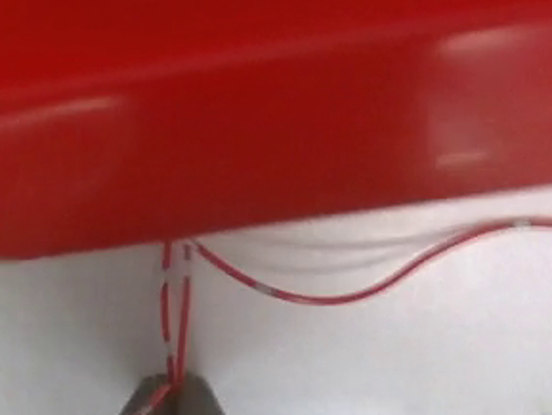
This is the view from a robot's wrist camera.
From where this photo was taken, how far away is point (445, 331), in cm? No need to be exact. 15
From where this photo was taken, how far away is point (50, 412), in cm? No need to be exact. 15
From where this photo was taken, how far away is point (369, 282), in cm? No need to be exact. 14
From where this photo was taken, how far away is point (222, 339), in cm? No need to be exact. 14
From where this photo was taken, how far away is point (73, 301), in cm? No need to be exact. 14
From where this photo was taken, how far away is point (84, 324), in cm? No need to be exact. 14
